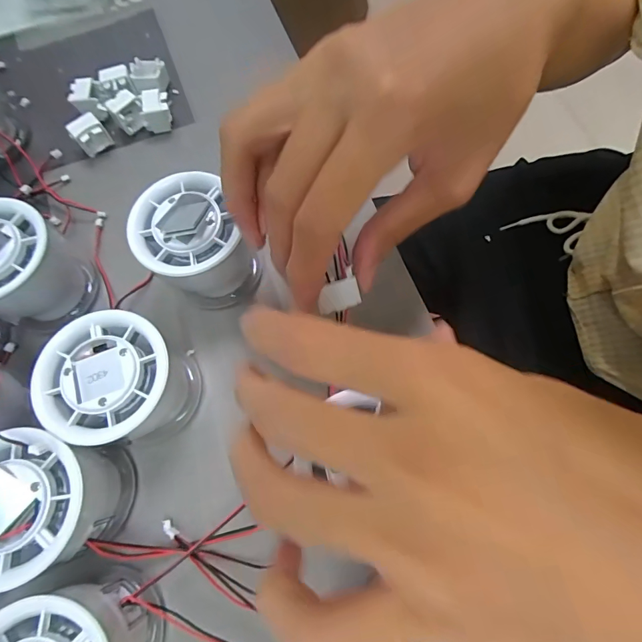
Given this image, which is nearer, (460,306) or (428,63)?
(428,63)

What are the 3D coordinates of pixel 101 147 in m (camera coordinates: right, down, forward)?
(-0.154, -0.122, 0.272)

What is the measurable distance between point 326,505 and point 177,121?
28.8 centimetres

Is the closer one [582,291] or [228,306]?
[228,306]

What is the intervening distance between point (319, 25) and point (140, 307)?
3.745 ft

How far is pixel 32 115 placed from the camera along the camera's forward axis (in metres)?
0.294

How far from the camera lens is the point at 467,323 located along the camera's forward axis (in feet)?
1.285

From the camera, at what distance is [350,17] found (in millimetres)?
1114

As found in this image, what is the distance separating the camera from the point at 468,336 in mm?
389

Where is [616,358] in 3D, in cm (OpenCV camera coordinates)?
(23.8, 3.0, 31.3)

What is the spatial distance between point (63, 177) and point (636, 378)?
446mm

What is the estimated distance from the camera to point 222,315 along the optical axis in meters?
0.228

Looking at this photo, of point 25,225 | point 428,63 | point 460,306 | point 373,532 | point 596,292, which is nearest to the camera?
point 373,532

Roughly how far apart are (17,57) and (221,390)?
315 mm

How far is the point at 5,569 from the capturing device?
0.483ft

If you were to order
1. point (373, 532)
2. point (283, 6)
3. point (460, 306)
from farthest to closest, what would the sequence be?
point (283, 6)
point (460, 306)
point (373, 532)

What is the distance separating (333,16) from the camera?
1.068 meters

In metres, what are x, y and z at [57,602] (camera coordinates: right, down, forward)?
(-0.097, 0.103, 0.142)

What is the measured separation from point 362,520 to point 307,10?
1.226 meters

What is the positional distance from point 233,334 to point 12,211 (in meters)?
0.129

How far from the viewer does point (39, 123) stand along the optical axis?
0.961 feet

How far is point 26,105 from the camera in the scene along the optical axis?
28.9 centimetres

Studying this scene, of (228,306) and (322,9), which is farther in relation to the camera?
(322,9)
